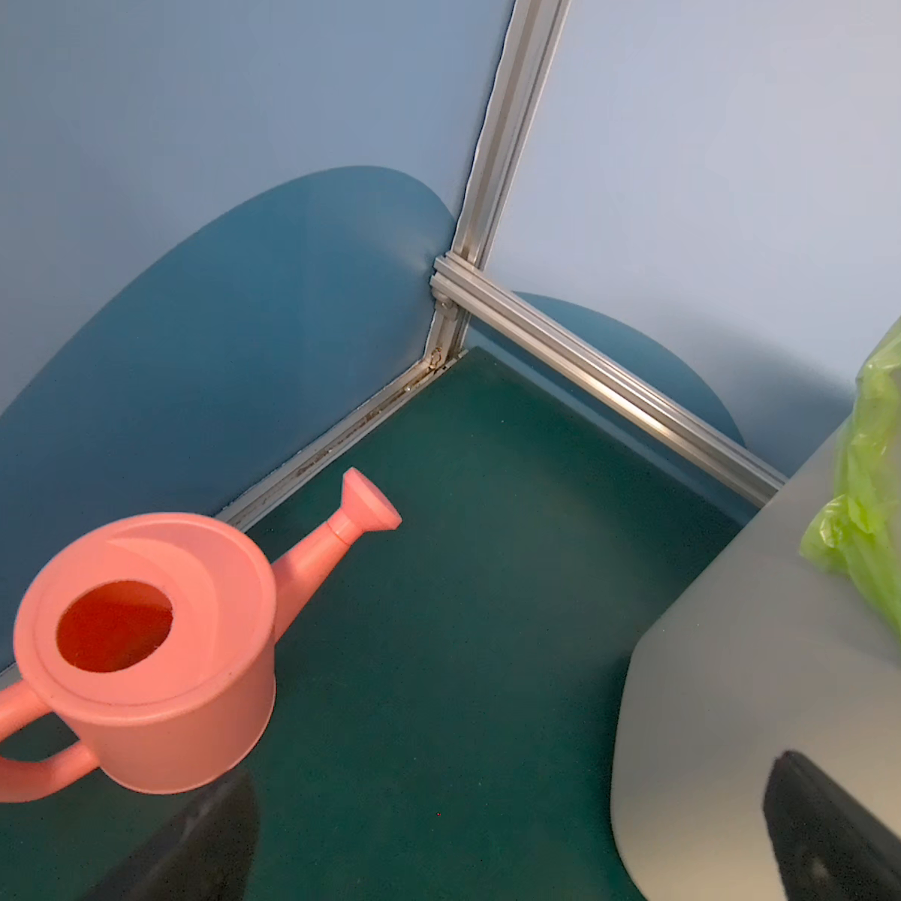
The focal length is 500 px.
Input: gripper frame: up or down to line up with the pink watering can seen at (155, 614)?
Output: The gripper should go down.
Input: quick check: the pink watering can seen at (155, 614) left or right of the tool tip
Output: Left for the pink watering can seen at (155, 614).
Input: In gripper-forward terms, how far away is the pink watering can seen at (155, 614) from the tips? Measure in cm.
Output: About 12.8 centimetres along the axis.
